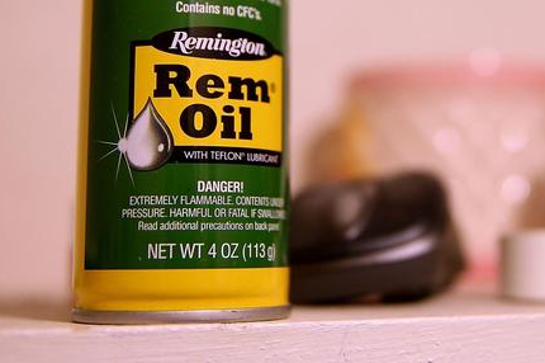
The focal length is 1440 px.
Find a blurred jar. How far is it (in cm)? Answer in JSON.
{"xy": [463, 144], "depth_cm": 55.2}
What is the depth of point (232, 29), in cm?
37.1
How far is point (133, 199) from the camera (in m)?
0.359
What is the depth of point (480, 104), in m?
0.555
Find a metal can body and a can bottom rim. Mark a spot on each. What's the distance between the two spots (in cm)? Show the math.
Metal can body: pixel (181, 99), depth ≈ 36.3 cm
Can bottom rim: pixel (181, 315), depth ≈ 35.1 cm
Offset across the image ≈ 5.2 cm
Depth offset = 36.3 - 35.1 = 1.2 cm
Total distance = sqrt(offset across the image^2 + depth offset^2) = sqrt(5.2^2 + 1.2^2) = 5.3 cm
